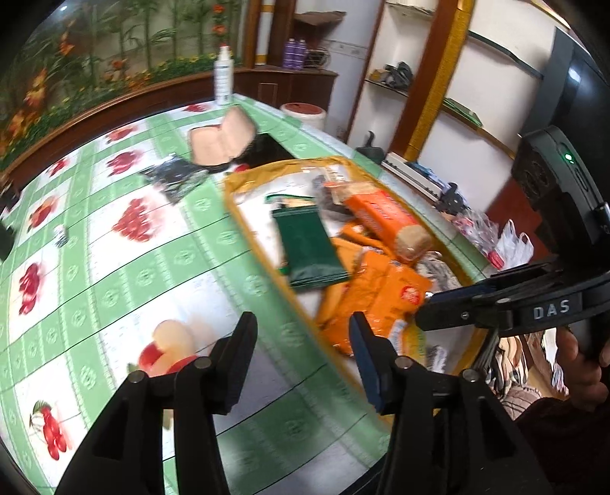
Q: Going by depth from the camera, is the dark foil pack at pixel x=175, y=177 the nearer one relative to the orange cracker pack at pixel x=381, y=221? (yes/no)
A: no
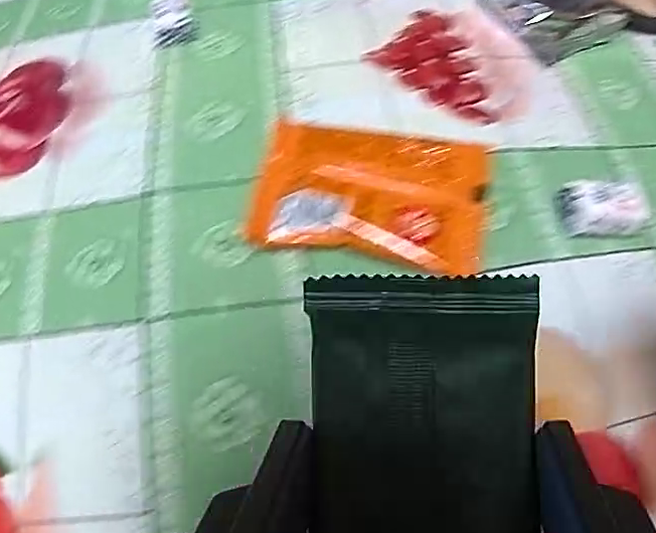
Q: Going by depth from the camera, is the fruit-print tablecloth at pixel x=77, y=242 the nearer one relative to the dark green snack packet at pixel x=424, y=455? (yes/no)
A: no
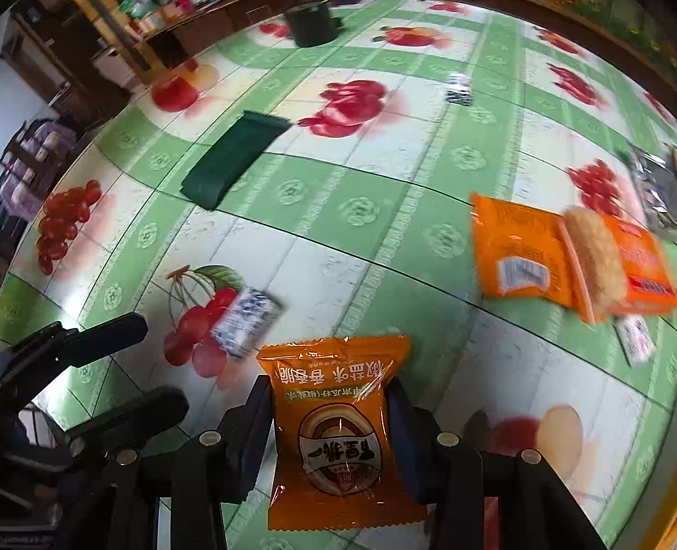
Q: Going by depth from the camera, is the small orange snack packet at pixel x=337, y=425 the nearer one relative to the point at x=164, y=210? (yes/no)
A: yes
